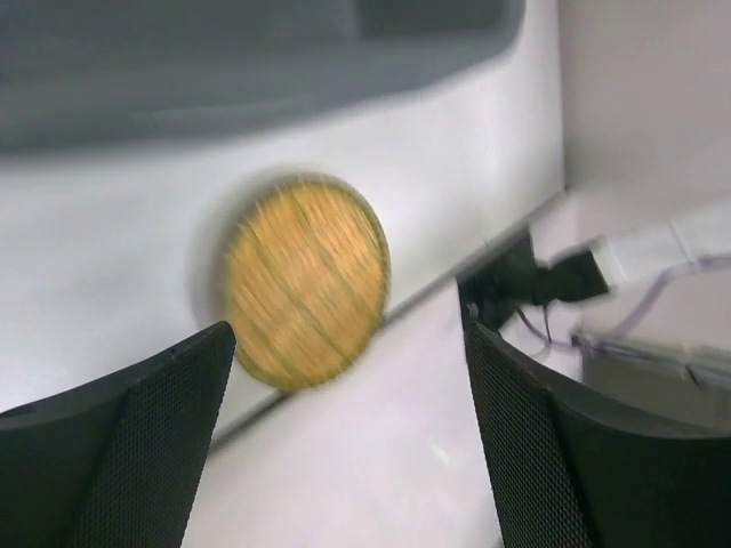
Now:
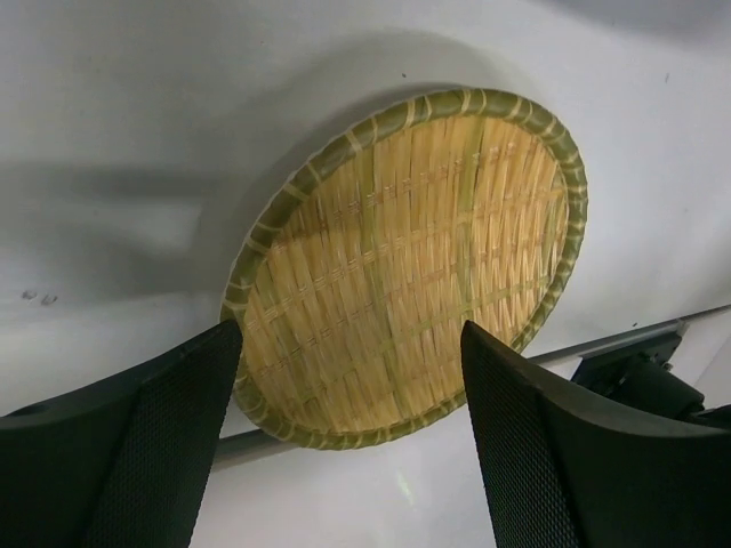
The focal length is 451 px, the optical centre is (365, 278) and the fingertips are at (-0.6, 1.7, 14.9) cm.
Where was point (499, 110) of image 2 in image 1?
[295, 185]
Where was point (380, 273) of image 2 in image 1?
[287, 283]
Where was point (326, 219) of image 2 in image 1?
[248, 269]
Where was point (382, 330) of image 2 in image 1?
[304, 312]
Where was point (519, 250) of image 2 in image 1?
[350, 239]
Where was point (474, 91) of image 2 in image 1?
[276, 186]
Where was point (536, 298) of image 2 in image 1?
[376, 258]
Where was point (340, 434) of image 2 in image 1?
[311, 376]
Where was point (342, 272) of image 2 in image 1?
[267, 289]
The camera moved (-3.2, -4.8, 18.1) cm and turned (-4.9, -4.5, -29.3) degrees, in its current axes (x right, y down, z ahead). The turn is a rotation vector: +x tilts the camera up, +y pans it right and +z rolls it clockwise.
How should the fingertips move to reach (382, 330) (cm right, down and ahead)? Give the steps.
In image 1: (304, 312)
Lens distortion: small
Corrected for the turn = (304, 312) rotated by (4.9, 4.5, 29.3) degrees = (339, 250)
Disparity in y = 250 - 330 = -80 px
Pixels from centre = 250 - 278 = -28 px
Depth = (focal length × move down - pixels from centre × move ahead) / disparity = (451 × (-4.8) - (-28) × 18.1) / (-80) = (-2164.8 - (-506.8)) / (-80) = -1658 / (-80) = 20.7 cm
Right of the camera = (x - centre x) × depth / focal length = (382 - 365) × 20.7 / 451 = 0.8 cm
Down from the camera = (y - centre y) × depth / focal length = (330 - 278) × 20.7 / 451 = 2.4 cm
Offset = (right, down, depth) - fingertips = (0.8, 2.4, 20.7) - (-0.6, 1.7, 14.9) = (1.4, 0.7, 5.8) cm
Between the fingers? no
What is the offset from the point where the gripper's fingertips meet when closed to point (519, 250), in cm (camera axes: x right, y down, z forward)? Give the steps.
In image 1: (350, 239)
Lens distortion: small
Corrected for the turn = (350, 239) rotated by (4.9, 4.5, 29.3) degrees = (415, 208)
Disparity in x = 415 - 519 = -104 px
Pixels from centre = 415 - 365 = 50 px
Depth = (focal length × move right - pixels from centre × move ahead) / disparity = (451 × (-3.2) - 50 × 18.1) / (-104) = (-1443.2 - 905) / (-104) = -2348.2 / (-104) = 22.6 cm
Right of the camera = (x - centre x) × depth / focal length = (519 - 365) × 22.6 / 451 = 7.7 cm
Down from the camera = (y - centre y) × depth / focal length = (250 - 278) × 22.6 / 451 = -1.4 cm
Offset = (right, down, depth) - fingertips = (7.7, -1.4, 22.6) - (-0.6, 1.7, 14.9) = (8.3, -3.1, 7.7) cm
Between the fingers? no
